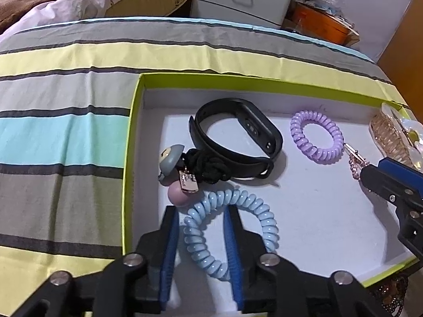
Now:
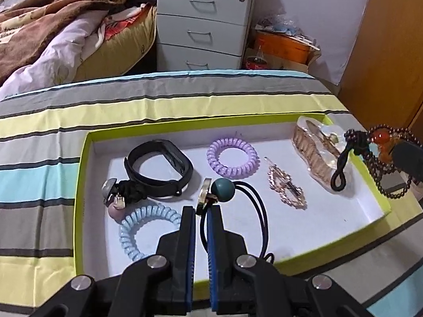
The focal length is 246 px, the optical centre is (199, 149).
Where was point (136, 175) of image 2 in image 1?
[211, 144]
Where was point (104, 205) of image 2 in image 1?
[159, 182]
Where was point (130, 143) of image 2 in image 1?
[193, 97]
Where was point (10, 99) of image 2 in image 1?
[26, 32]
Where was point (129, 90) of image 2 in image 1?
[184, 33]
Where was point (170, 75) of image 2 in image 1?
[232, 26]
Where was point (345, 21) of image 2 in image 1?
[387, 12]
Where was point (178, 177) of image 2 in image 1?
[262, 152]
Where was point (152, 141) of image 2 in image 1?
[227, 99]
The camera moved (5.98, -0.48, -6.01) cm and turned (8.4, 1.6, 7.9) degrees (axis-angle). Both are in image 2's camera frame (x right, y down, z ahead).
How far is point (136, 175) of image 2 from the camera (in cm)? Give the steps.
In image 1: (211, 144)
Lens distortion: small
Corrected for the turn = (211, 144) rotated by (-8.4, -1.6, -7.9) degrees = (206, 179)
Shift in x = 206 - 136 = 70 px
Pixels from centre = 206 - 199 = 7 px
Depth = (focal length * move right - pixels from centre * move ahead) / shift = (246 * 5.98 - 7 * (-6.01)) / 70 = (1471.08 - (-42.07)) / 70 = 1513.15 / 70 = 21.6 cm
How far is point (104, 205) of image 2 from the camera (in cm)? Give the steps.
In image 1: (159, 182)
Lens distortion: too large to triangulate
Depth: about 20.4 cm
